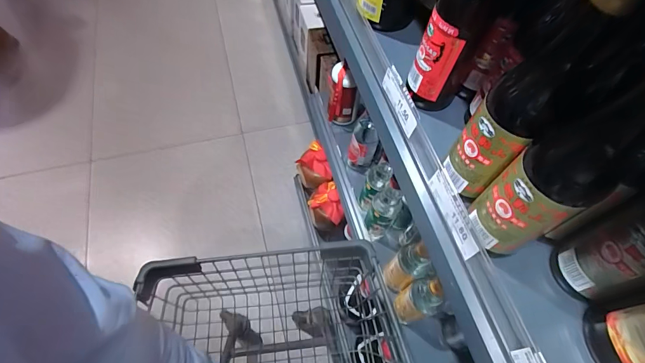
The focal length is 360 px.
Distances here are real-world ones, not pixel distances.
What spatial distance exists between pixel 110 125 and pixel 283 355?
117.8cm

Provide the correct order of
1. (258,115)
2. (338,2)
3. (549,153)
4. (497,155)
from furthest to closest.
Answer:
1. (258,115)
2. (338,2)
3. (497,155)
4. (549,153)

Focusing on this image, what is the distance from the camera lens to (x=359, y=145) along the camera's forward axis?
77.2 cm

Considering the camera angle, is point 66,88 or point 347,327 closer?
point 347,327

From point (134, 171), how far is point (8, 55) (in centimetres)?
96.5

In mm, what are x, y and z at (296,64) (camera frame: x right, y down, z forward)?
(-114, -505, 1567)

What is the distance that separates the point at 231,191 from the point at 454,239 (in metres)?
1.108

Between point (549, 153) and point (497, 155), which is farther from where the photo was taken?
point (497, 155)

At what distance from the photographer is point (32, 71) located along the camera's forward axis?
175.5 centimetres

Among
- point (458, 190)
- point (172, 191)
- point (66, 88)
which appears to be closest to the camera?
point (458, 190)

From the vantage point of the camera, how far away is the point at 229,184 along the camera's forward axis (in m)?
1.410

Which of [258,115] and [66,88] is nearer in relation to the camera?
[258,115]

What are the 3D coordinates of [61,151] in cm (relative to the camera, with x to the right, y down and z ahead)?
(-107.7, -12.2, 150.1)

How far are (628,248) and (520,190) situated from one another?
10.0cm

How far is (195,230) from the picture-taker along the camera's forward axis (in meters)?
1.335

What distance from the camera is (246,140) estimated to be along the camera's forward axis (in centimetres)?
151.0

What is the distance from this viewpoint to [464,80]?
48.8 centimetres

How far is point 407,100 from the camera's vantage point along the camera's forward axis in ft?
1.526

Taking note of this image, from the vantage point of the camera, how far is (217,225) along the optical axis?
1341 millimetres

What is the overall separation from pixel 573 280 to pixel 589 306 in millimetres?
36

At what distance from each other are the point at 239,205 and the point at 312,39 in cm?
65.7

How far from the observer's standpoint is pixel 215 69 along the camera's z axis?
171.1 cm

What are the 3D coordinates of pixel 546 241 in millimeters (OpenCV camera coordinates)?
(248, 66, 402)
